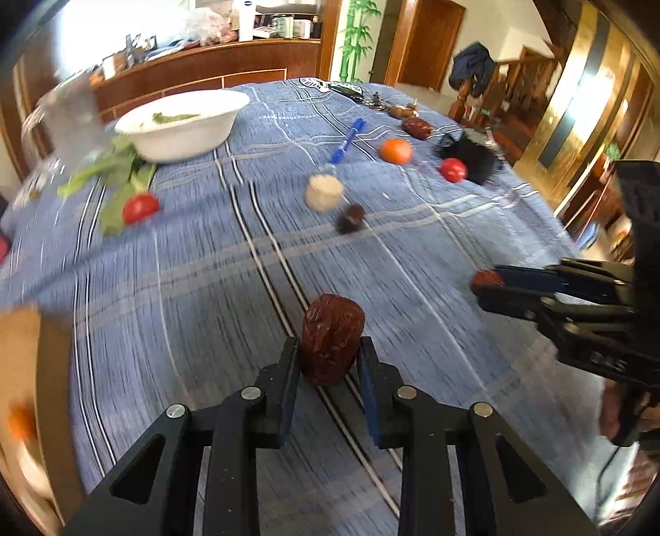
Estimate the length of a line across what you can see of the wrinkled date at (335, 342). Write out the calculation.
True size ≈ 2.6 cm
Endpoints: (302, 334), (358, 348)
Size in pixels = sqrt((358 - 302)^2 + (348 - 334)^2) = 58 px
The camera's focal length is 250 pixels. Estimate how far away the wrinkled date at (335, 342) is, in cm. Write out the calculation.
Depth = focal length * true size / size in pixels = 250 * 2.6 / 58 = 11.2 cm
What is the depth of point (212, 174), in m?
0.21
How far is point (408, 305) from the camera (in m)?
0.16
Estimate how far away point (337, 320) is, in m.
0.11
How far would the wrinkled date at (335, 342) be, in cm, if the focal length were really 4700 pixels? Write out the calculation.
Depth = focal length * true size / size in pixels = 4700 * 2.6 / 58 = 210.7 cm
